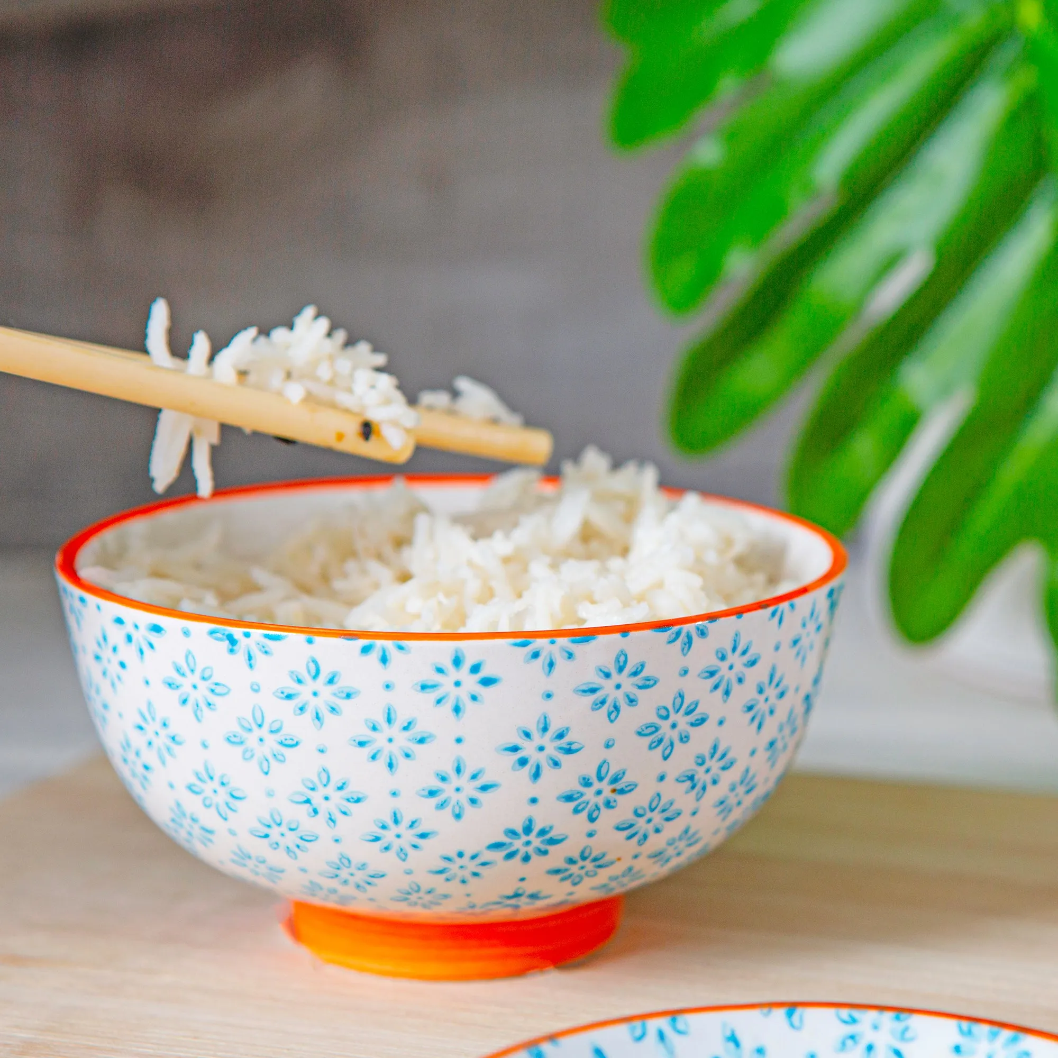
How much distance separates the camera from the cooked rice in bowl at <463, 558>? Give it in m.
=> Roughly 0.296 m
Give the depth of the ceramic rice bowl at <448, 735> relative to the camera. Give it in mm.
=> Roughly 261 mm
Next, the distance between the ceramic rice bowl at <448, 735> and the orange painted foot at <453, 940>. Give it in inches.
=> Roughly 1.7 in
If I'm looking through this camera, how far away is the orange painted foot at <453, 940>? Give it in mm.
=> Roughly 286 mm
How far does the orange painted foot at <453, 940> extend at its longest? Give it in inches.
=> Roughly 1.9 in
